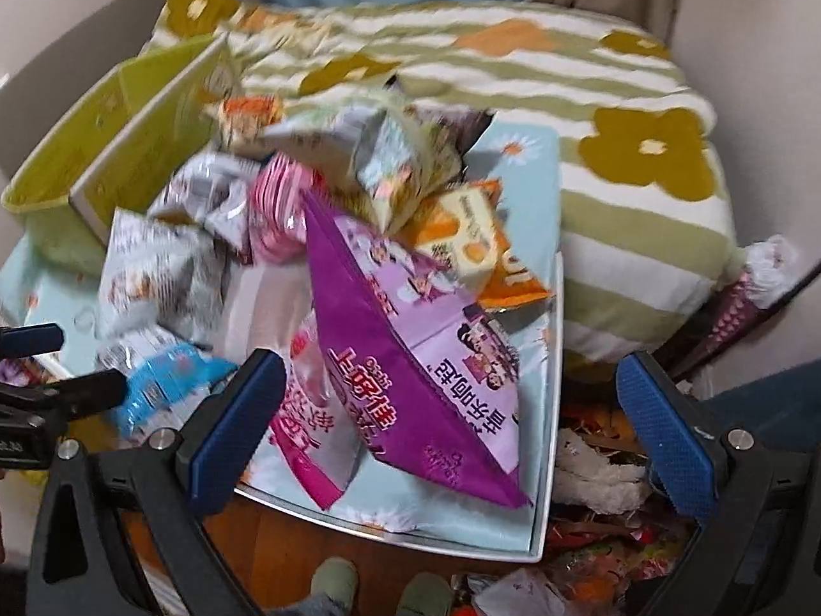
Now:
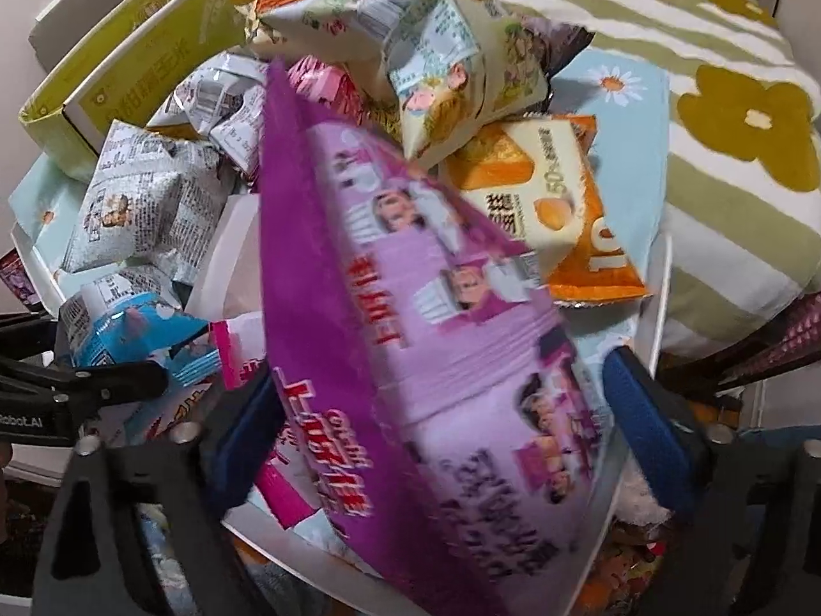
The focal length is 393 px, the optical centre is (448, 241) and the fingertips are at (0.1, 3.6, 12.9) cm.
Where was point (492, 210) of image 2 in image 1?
[436, 255]
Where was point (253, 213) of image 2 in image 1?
[259, 280]
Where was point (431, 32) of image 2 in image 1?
[382, 142]
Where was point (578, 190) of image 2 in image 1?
[490, 234]
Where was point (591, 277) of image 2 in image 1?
[509, 289]
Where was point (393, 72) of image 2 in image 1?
[360, 172]
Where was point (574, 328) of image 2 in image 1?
[507, 328]
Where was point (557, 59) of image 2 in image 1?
[467, 139]
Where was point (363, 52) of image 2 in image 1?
[335, 158]
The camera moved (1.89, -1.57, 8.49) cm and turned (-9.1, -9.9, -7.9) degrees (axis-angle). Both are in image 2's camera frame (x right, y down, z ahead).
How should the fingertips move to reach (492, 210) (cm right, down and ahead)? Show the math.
Match in image 1: (436, 255)
Lens distortion: small
With the camera's turn undone = (436, 255) rotated by (9.1, 9.9, 7.9) degrees = (507, 195)
Shift in x = 507 − 492 = 15 px
Pixels from centre = 507 − 448 = 59 px
Depth = (focal length × move right − pixels from centre × move ahead) ÷ shift = (393 × 1.89 − 59 × 8.49) ÷ 15 = (742.77 − 500.91) ÷ 15 = 241.86 ÷ 15 = 16.1 cm
Right of the camera = (x − centre x) × depth ÷ focal length = (492 − 448) × 16.1 ÷ 393 = 1.8 cm
Down from the camera = (y − centre y) × depth ÷ focal length = (210 − 241) × 16.1 ÷ 393 = -1.3 cm
From the fingertips = (right, down, depth) − fingertips = (1.8, -1.3, 16.1) − (0.1, 3.6, 12.9) = (1.7, -4.9, 3.2) cm
Between the fingers? no
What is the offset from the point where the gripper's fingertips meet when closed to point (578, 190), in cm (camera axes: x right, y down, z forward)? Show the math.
Match in image 1: (490, 234)
Lens distortion: too large to triangulate
Depth by eye ≈ 17.1 cm
Right of the camera ≈ 5.9 cm
Down from the camera ≈ -2.3 cm
From the fingertips = (right, down, depth) − fingertips = (5.9, -2.3, 17.1) − (0.1, 3.6, 12.9) = (5.8, -5.9, 4.2) cm
Between the fingers? no
